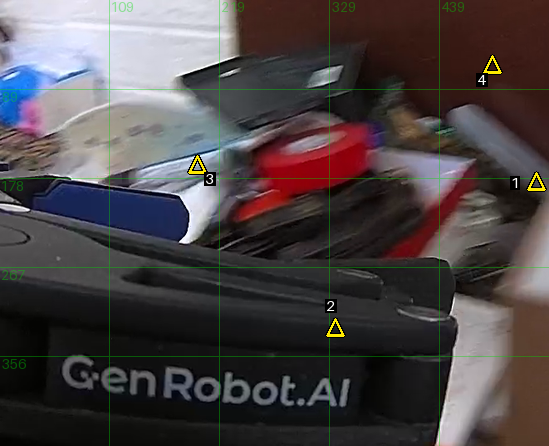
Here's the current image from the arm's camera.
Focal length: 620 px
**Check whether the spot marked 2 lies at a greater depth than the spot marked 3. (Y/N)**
N

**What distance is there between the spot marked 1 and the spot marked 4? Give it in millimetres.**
around 97 mm

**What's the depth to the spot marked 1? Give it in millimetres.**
around 422 mm

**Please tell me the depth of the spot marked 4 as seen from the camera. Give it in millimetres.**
around 438 mm

